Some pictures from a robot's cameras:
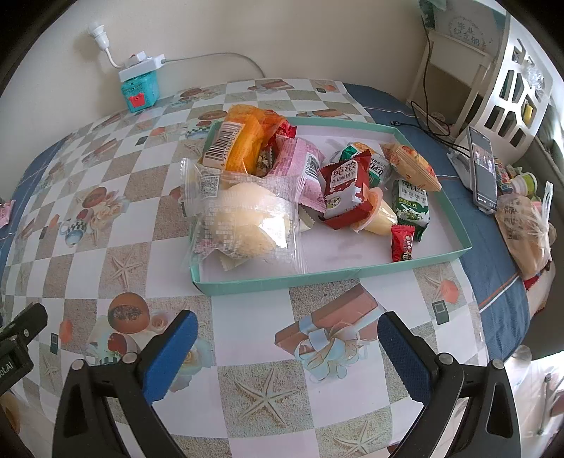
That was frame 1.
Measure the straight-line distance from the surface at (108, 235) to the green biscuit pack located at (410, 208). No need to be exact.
14 in
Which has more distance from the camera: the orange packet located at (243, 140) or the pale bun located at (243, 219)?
the orange packet
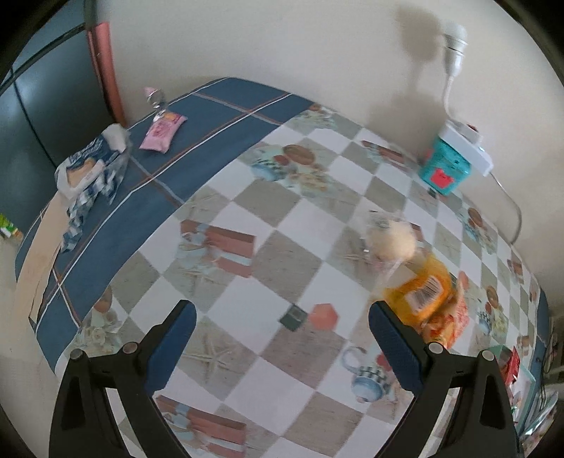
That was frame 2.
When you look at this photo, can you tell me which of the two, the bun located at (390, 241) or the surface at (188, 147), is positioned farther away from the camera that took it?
the surface at (188, 147)
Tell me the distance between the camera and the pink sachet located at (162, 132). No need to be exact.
11 in
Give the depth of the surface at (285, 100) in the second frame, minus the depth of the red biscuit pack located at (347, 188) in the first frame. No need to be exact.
9 in
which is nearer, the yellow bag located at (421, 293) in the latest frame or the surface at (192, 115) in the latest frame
the yellow bag located at (421, 293) in the latest frame
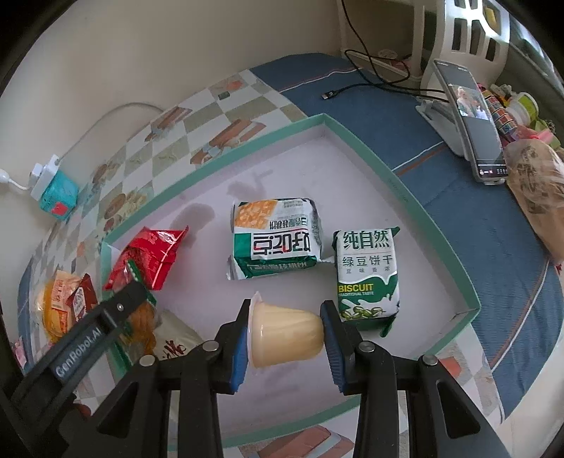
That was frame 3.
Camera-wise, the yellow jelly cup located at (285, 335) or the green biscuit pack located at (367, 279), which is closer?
the yellow jelly cup
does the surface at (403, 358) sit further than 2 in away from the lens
yep
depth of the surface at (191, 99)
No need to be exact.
13 in
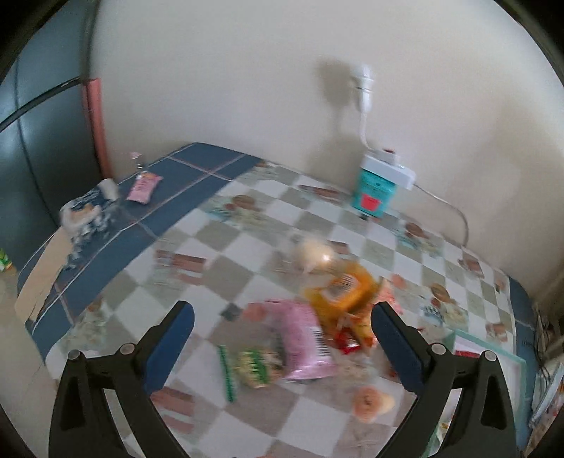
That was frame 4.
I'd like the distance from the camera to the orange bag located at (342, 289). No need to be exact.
10 in
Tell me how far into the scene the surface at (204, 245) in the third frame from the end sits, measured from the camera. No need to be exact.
9 in
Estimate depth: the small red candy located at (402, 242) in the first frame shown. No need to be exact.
8 in
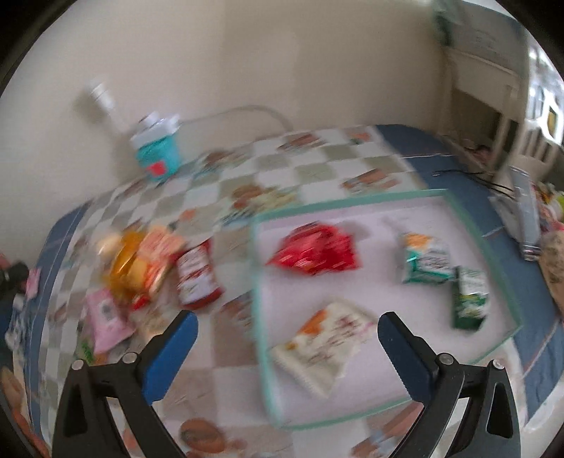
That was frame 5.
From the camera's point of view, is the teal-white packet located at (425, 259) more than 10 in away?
nope
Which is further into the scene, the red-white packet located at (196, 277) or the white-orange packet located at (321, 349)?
the red-white packet
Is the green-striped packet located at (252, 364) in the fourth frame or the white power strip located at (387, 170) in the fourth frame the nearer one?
the green-striped packet
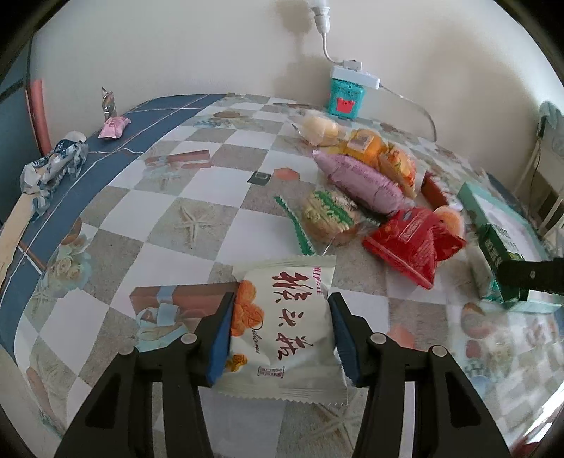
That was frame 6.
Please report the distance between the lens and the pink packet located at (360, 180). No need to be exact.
7 in
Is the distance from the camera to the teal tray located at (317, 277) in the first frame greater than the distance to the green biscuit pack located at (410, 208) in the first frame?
nope
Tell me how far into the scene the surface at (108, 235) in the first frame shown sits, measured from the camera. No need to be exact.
8 in
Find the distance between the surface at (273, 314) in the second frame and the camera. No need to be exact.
8 in
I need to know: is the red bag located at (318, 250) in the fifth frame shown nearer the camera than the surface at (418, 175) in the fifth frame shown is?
yep
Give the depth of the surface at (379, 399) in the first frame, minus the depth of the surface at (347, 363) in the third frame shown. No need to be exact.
3 in
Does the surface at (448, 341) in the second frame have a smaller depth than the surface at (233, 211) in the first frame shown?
nope
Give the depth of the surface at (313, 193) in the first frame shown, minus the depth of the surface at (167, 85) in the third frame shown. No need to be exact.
-4 in
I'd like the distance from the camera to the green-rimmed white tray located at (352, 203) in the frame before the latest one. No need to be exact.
11 in
